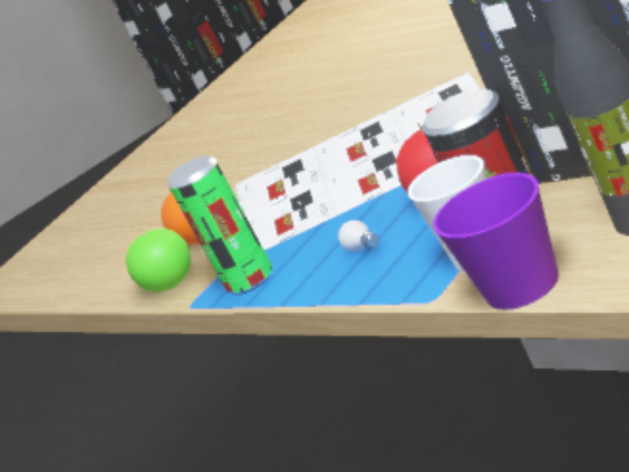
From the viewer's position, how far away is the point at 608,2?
1.23m

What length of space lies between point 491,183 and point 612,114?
122 millimetres

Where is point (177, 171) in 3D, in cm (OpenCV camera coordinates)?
(-13.2, -6.2, 143.6)

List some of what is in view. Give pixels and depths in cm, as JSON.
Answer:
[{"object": "can", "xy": [219, 225], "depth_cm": 142.5}, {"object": "bottle", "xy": [606, 112], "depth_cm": 117.1}, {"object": "cup", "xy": [505, 250], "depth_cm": 117.3}]

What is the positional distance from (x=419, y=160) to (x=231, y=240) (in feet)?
0.65

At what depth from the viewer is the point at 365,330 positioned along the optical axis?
1338mm

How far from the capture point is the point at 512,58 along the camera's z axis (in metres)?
1.31

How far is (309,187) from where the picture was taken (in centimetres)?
162.0

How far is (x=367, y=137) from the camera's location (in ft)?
5.48

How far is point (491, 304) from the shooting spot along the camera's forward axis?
1221mm

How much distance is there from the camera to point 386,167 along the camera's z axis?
1572 millimetres

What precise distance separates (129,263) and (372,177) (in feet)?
0.89

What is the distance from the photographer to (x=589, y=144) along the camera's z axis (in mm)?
1194

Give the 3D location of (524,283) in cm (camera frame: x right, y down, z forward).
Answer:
(16.9, 3.8, 119.3)
